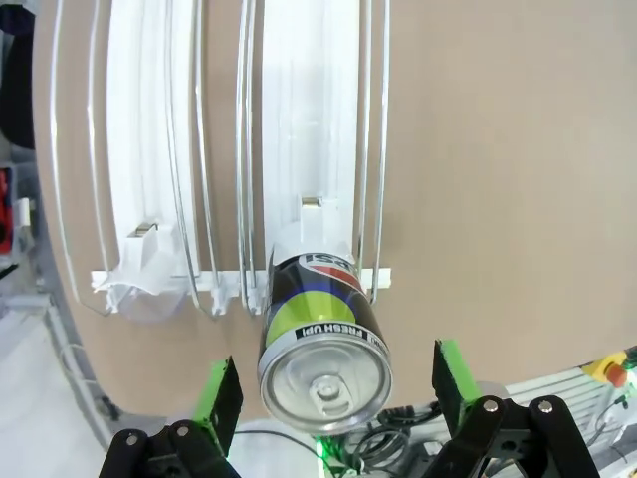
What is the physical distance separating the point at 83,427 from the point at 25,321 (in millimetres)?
579

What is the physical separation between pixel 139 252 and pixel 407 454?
1.836 feet

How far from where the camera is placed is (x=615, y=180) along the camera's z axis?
275 millimetres

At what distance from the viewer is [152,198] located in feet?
0.804

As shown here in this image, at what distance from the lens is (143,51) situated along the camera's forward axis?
0.688 feet

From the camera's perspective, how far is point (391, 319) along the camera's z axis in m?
0.303

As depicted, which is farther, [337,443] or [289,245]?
[337,443]

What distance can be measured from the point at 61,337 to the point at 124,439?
1.621 meters

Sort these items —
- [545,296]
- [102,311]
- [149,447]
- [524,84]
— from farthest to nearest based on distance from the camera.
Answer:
[545,296] > [102,311] > [524,84] > [149,447]

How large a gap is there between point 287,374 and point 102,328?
24.1 cm

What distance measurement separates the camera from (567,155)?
264mm

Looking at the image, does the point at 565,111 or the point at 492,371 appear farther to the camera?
the point at 492,371

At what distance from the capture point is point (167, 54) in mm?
213

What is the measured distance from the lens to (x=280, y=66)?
0.223 meters

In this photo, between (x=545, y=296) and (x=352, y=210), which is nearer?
(x=352, y=210)

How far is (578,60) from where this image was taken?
233mm

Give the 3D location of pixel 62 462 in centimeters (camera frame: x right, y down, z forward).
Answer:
(-112.0, 94.8, 107.6)

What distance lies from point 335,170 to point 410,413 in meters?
0.426

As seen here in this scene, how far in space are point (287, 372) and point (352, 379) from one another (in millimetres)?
26

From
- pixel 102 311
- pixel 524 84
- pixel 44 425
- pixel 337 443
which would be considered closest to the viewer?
pixel 524 84

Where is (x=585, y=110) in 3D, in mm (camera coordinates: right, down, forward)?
(243, -123, 250)

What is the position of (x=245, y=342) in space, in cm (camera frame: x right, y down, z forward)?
(-6.3, 8.3, 29.9)

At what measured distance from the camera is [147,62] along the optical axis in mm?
213
